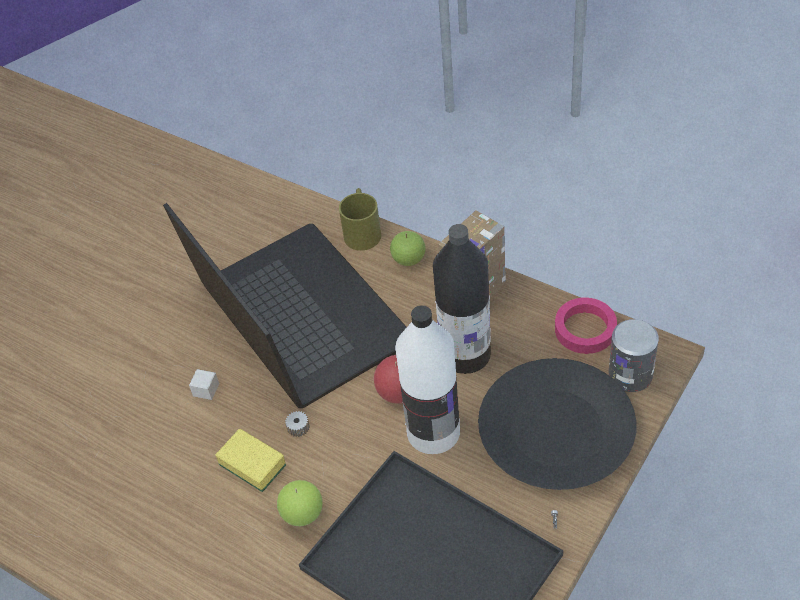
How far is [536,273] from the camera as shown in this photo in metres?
3.132

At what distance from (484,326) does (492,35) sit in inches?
81.82

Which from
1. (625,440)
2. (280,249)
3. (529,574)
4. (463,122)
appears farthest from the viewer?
(463,122)

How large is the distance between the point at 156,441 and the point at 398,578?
48.7 centimetres

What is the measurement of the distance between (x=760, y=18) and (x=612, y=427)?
2.296 meters

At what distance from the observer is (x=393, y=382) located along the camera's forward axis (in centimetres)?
191.8

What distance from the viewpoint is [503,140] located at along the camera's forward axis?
3472mm

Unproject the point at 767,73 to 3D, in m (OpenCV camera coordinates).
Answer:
(1.122, -0.692, 3.569)

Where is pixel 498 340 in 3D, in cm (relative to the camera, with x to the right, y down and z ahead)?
(17.2, 7.1, 204.0)

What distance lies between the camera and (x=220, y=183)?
7.699 feet

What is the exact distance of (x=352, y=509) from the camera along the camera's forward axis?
6.054 feet

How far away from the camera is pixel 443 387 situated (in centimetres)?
177.1

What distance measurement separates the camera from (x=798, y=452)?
2721 mm

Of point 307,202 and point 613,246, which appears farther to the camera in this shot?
point 613,246

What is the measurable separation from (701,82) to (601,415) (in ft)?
6.390

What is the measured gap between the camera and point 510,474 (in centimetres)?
184.0

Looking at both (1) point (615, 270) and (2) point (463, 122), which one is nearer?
(1) point (615, 270)
